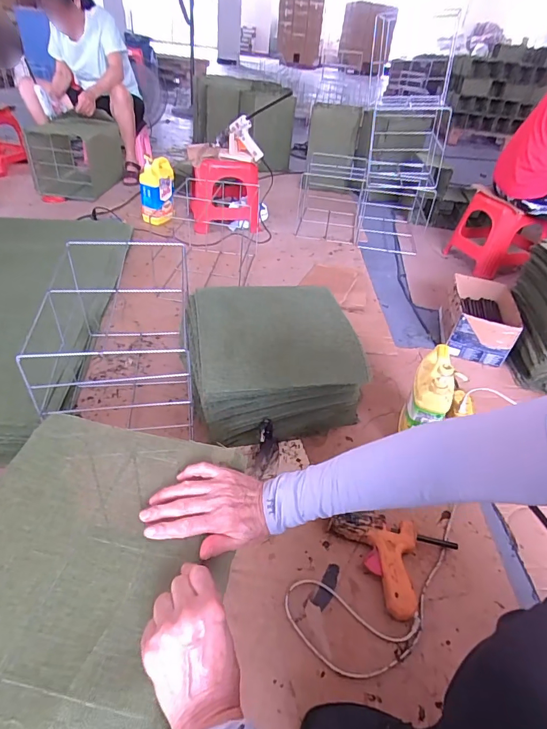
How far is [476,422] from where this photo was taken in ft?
1.208

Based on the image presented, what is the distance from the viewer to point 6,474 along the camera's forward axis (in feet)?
1.547

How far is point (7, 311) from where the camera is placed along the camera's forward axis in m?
1.064

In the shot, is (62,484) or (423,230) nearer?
(62,484)

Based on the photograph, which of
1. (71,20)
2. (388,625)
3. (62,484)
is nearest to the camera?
(62,484)

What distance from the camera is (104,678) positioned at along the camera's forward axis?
33.9 centimetres

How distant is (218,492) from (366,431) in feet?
1.837

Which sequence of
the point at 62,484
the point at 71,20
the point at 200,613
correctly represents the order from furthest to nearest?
the point at 71,20, the point at 62,484, the point at 200,613

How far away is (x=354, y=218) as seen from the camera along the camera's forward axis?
2011 millimetres

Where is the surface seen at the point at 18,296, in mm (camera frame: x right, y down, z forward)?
(-703, -187, 1122)

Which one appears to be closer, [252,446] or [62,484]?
[62,484]

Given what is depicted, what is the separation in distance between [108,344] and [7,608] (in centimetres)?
80.9

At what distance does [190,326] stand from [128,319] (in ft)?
1.212

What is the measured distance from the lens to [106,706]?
0.323 metres

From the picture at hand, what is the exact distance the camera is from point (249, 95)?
7.490 ft

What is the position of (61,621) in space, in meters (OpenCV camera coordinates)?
(-0.193, 0.234, 0.370)

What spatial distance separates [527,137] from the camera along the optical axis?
144.2 centimetres

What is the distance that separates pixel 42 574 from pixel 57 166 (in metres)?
1.991

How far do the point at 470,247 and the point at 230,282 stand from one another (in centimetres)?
104.4

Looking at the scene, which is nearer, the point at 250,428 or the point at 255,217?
the point at 250,428

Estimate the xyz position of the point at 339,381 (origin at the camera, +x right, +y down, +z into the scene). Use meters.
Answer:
(0.129, 0.034, 0.797)

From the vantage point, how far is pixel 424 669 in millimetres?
590

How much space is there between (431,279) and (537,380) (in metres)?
0.628
